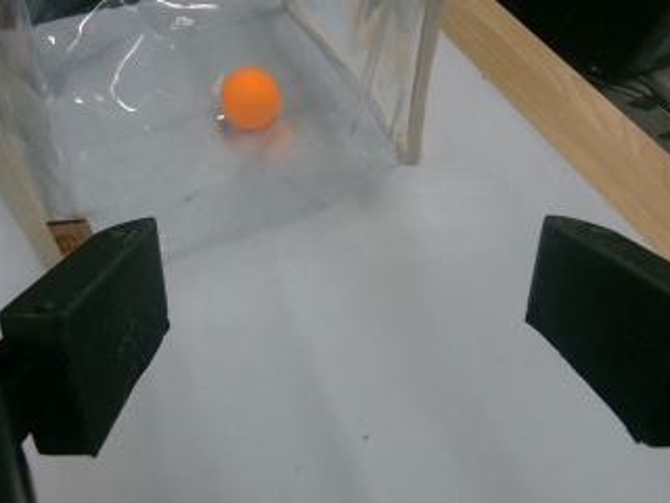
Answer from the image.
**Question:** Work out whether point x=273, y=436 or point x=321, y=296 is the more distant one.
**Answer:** Point x=321, y=296.

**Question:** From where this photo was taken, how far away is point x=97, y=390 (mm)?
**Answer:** ~72 millimeters.

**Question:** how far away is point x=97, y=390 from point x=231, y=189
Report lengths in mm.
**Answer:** ~231 millimeters.

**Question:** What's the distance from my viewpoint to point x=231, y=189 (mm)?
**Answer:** ~293 millimeters.

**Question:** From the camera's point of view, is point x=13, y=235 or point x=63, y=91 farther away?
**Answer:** Point x=63, y=91.

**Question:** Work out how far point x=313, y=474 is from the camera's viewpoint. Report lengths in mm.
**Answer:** ~212 millimeters.

